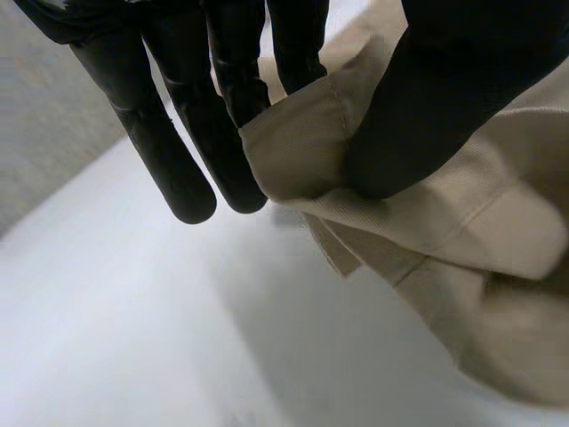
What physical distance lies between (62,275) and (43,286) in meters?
0.029

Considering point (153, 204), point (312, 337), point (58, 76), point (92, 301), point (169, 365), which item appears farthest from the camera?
point (58, 76)

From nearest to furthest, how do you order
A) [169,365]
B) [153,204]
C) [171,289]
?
[169,365]
[171,289]
[153,204]

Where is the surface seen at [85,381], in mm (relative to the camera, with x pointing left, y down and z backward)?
(144, 119, -249)

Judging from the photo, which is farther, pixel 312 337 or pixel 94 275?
pixel 94 275

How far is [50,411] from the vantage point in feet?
0.807

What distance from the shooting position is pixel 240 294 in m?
0.234

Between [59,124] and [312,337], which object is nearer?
[312,337]

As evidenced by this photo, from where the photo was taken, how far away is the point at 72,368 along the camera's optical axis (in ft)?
0.871

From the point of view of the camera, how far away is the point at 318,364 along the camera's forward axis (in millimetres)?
179

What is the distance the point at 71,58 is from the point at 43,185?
0.214 meters

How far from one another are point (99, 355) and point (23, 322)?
15.2 centimetres

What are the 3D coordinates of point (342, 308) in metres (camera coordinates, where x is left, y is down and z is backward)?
(-0.032, 0.051, -0.194)

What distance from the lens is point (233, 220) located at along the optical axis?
29.2 centimetres

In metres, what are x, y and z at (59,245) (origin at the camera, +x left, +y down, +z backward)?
(0.282, 0.037, -0.431)

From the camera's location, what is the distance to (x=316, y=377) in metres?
0.175

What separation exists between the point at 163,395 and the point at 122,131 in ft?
1.715

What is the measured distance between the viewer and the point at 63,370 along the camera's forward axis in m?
0.269

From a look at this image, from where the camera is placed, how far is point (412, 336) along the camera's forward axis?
16.8 centimetres

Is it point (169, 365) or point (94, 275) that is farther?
point (94, 275)

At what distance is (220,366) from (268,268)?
0.226ft

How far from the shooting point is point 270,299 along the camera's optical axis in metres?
0.221

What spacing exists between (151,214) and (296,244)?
0.636 feet
